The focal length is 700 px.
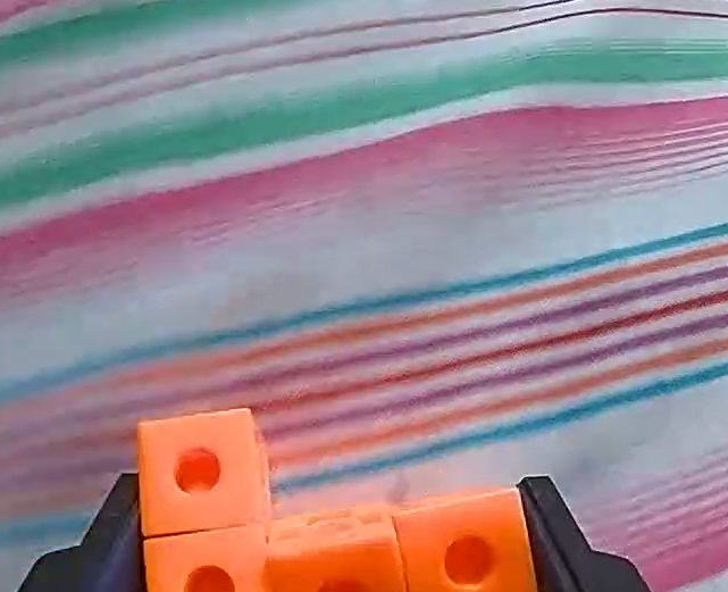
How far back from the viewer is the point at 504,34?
0.565 feet

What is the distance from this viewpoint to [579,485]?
125 mm

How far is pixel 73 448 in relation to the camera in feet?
0.415

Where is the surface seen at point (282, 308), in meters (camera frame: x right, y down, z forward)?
(-0.016, 0.003, 0.140)

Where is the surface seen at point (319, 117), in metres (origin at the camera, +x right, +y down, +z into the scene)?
(-0.010, -0.042, 0.160)

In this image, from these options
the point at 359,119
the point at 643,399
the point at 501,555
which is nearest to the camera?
the point at 501,555

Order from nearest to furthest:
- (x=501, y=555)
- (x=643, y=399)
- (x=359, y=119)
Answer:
(x=501, y=555)
(x=643, y=399)
(x=359, y=119)

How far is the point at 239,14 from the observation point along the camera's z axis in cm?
17.3

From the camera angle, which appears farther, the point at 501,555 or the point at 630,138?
the point at 630,138

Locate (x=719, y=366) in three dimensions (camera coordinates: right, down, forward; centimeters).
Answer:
(7.6, 1.5, 13.6)

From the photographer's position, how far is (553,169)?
155mm

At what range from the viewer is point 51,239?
0.477 feet

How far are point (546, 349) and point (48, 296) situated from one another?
105 millimetres

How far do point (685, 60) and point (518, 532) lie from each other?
0.140m

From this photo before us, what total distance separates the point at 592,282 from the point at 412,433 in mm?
50

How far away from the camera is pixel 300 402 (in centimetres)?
13.2

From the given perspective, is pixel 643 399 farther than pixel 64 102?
No

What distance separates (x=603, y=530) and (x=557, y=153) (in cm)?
8.5

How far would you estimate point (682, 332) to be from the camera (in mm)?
139

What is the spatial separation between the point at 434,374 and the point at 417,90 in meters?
0.071

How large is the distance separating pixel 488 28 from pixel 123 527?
0.147 metres

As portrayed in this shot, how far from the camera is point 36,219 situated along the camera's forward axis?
0.483ft

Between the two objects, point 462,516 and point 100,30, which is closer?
point 462,516
